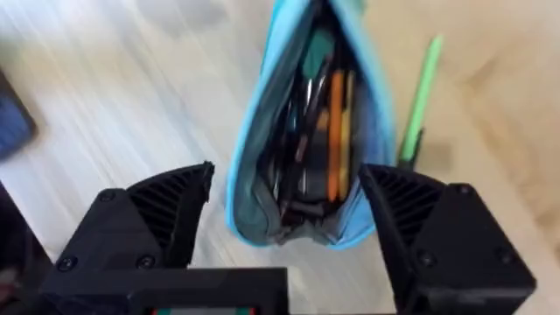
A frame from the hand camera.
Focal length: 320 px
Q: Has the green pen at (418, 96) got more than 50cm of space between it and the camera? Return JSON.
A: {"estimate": false}
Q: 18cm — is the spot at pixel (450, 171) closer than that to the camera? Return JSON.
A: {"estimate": false}
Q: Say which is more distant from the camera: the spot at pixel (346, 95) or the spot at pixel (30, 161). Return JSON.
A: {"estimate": "spot at pixel (30, 161)"}
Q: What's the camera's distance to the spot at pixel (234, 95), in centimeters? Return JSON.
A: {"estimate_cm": 32.4}
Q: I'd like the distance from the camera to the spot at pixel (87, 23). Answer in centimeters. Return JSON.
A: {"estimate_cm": 33.4}
